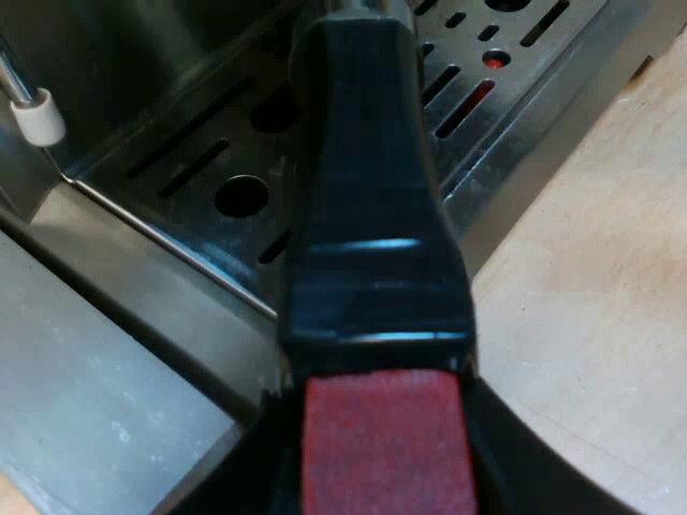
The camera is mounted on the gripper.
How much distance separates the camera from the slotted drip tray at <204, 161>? 24.4 cm from the camera.
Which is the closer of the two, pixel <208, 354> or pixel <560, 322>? Pixel <208, 354> is closer to the camera.
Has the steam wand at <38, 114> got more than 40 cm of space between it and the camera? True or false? False.
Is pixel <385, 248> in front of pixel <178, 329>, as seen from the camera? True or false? True.
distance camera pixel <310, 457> I'd say 7.5 cm.
